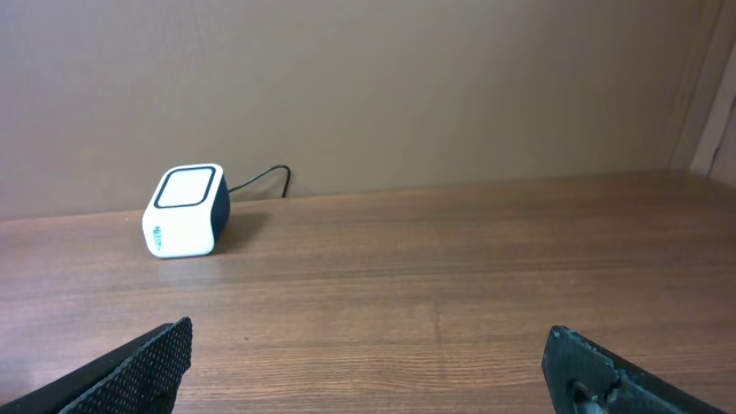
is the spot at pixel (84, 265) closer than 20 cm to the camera No
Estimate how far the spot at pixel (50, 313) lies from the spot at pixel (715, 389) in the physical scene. About 61.8 cm
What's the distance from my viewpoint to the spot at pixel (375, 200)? About 59.9 cm
